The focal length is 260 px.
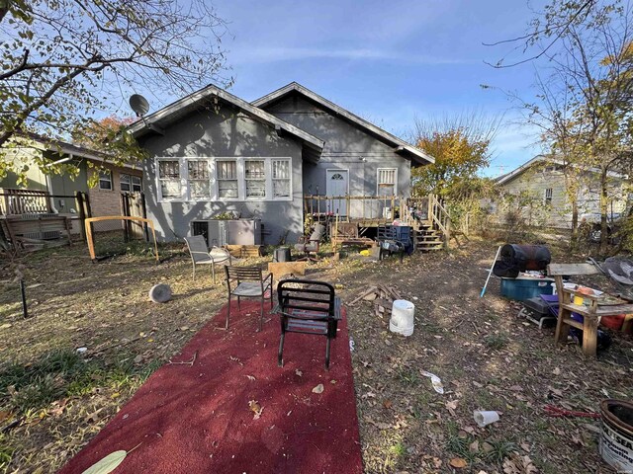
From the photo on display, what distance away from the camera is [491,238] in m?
12.2

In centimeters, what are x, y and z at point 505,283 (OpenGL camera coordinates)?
(391, -97, -530)

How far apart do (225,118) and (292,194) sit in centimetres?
378

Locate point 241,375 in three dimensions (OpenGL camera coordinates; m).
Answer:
(-0.84, -1.56, -2.88)

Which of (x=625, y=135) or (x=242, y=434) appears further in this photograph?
(x=625, y=135)

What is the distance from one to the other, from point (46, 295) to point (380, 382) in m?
6.57

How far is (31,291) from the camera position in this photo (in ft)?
17.6

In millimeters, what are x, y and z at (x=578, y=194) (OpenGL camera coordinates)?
(9649, 1587, -9469)

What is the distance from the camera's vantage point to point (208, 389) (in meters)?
2.67

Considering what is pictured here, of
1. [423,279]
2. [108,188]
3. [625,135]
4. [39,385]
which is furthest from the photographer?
[108,188]

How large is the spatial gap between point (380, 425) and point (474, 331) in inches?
103

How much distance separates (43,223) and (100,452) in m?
12.4

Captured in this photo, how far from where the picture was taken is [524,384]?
2.92 m

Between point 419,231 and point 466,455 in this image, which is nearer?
point 466,455

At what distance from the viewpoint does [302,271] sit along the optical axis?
20.9 ft

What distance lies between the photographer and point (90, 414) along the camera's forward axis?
7.73 feet

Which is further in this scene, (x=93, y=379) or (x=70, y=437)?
(x=93, y=379)

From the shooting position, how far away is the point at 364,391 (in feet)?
8.87

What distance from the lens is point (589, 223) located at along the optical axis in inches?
386

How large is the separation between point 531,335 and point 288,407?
390 cm

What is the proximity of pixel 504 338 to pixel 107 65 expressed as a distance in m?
9.73

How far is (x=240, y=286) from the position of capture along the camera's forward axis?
4199mm

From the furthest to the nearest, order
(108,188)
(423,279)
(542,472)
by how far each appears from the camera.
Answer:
1. (108,188)
2. (423,279)
3. (542,472)
